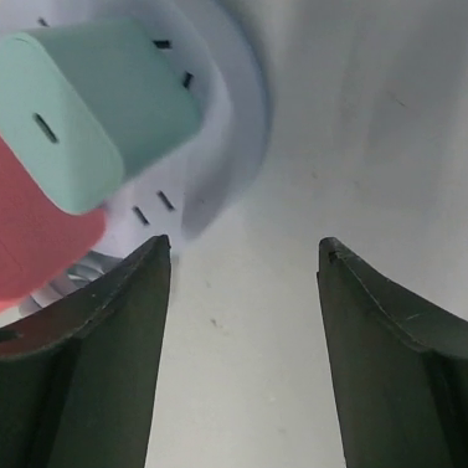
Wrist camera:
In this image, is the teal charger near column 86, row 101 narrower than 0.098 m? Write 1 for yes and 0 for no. 1
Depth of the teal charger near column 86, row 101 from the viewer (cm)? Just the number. 10.7
